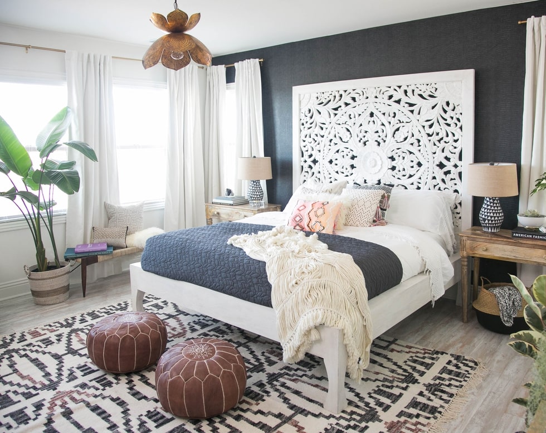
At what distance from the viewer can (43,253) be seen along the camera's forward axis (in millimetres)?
4188

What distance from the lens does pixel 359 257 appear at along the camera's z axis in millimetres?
2895

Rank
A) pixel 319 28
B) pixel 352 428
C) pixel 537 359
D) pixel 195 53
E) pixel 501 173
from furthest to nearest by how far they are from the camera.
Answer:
pixel 319 28, pixel 501 173, pixel 195 53, pixel 352 428, pixel 537 359

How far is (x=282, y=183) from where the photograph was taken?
5.34 m

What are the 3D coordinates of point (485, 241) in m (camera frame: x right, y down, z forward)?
(1.58, 0.18, 3.43)

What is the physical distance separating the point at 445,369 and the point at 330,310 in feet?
3.21

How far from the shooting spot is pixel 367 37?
443 centimetres

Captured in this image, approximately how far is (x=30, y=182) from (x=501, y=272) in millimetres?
4138

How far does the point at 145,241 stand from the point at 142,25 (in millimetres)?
2076

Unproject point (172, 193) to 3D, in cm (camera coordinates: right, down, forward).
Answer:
(-121, -28, 557)

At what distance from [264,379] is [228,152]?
11.8ft

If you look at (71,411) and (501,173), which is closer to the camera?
(71,411)

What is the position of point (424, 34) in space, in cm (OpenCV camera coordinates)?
(134, -161, 407)

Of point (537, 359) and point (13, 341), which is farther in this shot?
point (13, 341)

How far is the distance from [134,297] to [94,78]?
94.9 inches

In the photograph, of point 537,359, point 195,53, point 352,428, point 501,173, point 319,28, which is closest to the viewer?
point 537,359

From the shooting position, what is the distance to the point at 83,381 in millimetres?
2787

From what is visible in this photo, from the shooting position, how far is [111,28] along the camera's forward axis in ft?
14.3

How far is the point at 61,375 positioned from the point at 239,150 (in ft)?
11.0

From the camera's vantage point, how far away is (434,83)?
4039 millimetres

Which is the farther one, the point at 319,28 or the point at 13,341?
the point at 319,28

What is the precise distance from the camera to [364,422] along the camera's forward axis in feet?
7.68

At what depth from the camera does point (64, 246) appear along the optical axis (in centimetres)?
472
